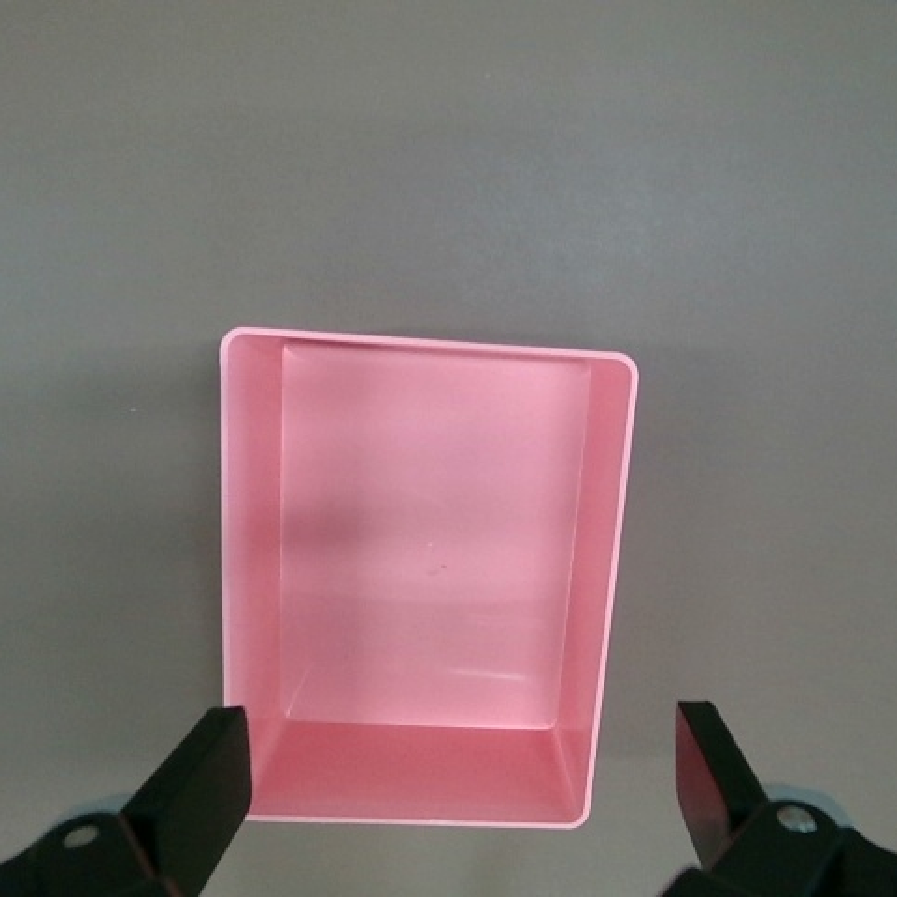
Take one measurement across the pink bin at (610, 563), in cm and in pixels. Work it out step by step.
True size ≈ 33.0 cm
Edge pixels: (417, 823), (428, 341)
Size in pixels = √((428 - 417)² + (823 - 341)²) = 482 px
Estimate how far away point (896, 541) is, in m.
0.56
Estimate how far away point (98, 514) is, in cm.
52.3
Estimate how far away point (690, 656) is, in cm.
57.4
